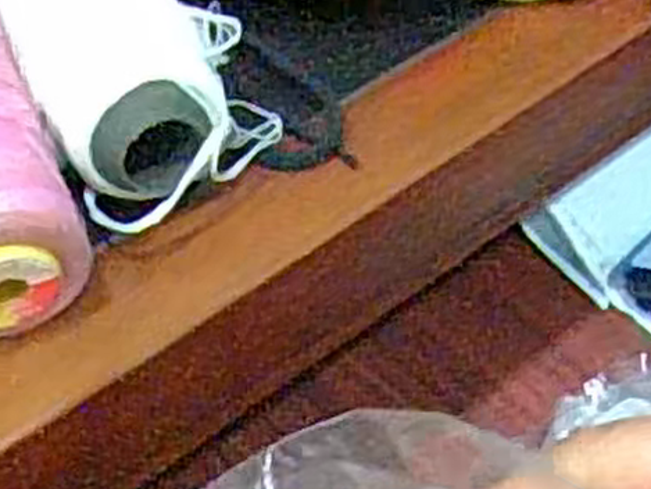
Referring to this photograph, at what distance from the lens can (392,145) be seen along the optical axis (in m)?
0.341

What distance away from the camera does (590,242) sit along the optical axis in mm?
521

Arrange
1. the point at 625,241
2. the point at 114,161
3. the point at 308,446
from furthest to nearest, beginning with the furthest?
1. the point at 625,241
2. the point at 114,161
3. the point at 308,446

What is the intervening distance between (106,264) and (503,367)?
0.808 feet

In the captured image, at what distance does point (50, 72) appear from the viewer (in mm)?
318

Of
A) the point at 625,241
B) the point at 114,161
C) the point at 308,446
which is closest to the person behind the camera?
the point at 308,446

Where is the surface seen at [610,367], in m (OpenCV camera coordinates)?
(0.131, 0.057, 0.494)

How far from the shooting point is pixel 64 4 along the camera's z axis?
0.331 meters

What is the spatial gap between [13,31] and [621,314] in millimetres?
314

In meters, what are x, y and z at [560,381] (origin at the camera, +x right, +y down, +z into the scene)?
(0.108, 0.063, 0.492)

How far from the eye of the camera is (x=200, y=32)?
1.050 feet

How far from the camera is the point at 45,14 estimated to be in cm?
32.9

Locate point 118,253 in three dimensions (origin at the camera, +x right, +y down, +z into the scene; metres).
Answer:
(-0.060, 0.003, 0.314)

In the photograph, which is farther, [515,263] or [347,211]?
[515,263]

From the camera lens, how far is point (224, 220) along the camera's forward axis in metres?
0.323

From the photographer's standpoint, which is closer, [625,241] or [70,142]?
[70,142]

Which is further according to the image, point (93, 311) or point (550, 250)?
point (550, 250)

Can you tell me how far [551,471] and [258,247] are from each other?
0.364ft

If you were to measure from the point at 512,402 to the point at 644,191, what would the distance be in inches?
5.19

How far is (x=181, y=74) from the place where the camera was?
1.034 ft

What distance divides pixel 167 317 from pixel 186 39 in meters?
0.081

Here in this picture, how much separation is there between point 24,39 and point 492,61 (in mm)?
150

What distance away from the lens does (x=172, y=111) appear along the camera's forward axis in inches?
11.66
